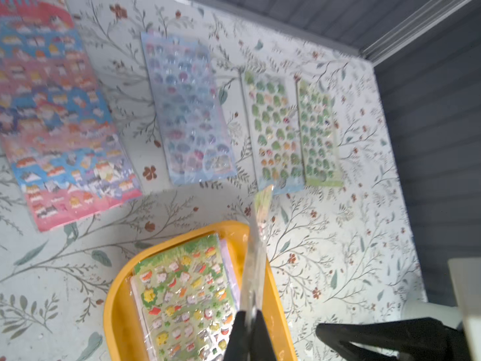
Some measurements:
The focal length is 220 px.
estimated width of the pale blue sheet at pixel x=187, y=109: 3.7 in
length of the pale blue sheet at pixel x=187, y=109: 7.7 in
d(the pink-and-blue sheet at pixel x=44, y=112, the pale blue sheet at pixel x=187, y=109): 5.9 in
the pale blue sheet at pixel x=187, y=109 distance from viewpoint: 11.8 in
